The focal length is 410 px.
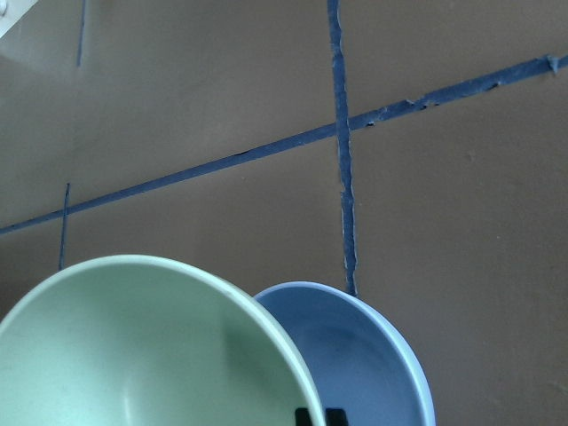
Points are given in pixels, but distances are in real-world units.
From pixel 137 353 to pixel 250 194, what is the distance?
0.169 meters

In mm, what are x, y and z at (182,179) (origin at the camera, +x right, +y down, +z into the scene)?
(-99, -31, 396)

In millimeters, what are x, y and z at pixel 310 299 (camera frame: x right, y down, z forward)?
(15, 52, 241)

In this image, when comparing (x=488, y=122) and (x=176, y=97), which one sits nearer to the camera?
(x=488, y=122)

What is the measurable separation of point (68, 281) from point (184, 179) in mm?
227

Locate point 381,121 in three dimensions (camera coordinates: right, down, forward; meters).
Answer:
(0.065, -0.061, 0.277)

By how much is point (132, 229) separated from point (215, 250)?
129 millimetres

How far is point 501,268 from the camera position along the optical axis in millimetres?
221

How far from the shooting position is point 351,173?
28.5cm

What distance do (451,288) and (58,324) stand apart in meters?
0.204

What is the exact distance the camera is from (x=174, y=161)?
16.05 inches

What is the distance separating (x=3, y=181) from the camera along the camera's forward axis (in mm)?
682

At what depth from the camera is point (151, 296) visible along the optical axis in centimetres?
18.4

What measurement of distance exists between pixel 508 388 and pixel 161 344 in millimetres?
177

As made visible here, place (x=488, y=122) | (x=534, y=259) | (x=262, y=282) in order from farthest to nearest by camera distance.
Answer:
1. (x=262, y=282)
2. (x=488, y=122)
3. (x=534, y=259)

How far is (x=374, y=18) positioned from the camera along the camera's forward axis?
0.292 m

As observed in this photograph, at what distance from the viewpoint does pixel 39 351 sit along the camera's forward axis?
18.2 cm

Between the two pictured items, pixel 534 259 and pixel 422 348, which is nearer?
pixel 534 259

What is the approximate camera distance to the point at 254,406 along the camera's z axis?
0.184 metres

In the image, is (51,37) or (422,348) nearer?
(422,348)

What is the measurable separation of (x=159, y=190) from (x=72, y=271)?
0.251m

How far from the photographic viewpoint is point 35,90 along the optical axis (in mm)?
654

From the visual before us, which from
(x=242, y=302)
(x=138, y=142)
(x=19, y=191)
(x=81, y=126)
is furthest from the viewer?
(x=19, y=191)
